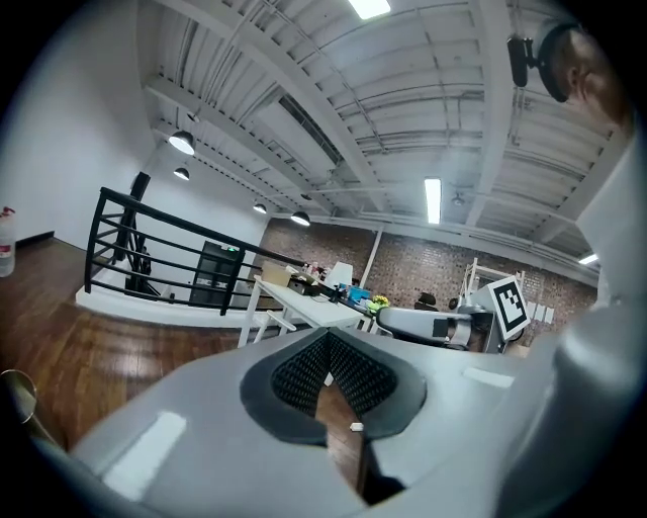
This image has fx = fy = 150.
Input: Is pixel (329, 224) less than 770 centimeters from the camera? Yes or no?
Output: yes
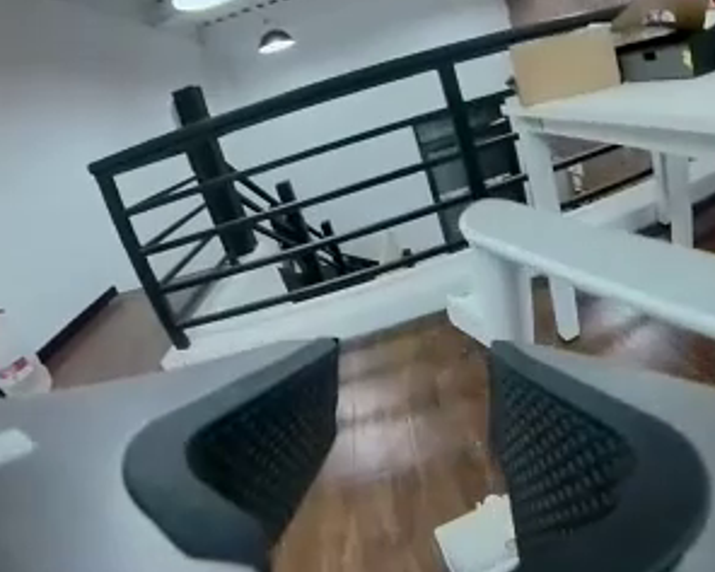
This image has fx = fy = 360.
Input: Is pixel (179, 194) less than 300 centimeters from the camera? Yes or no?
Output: yes
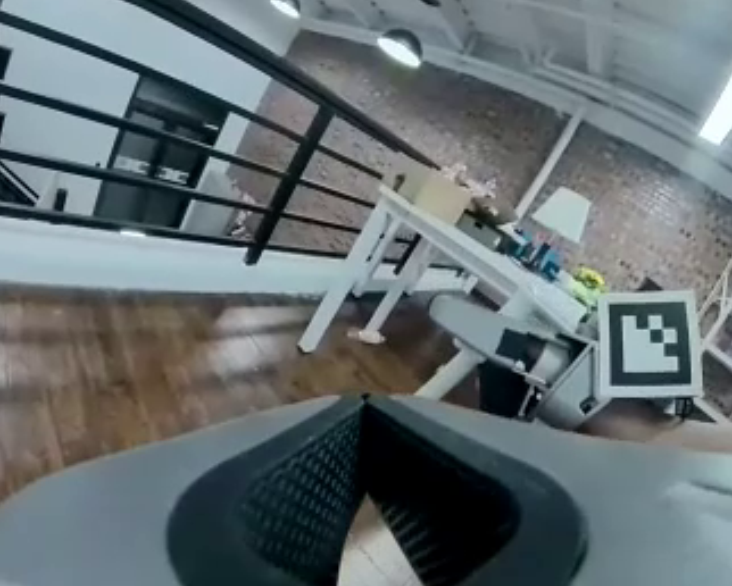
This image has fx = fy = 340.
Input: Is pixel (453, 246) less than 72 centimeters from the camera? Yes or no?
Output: no
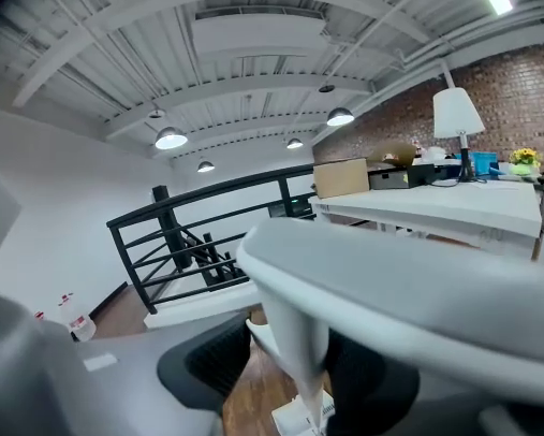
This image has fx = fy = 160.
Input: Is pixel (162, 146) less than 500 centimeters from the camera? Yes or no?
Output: yes
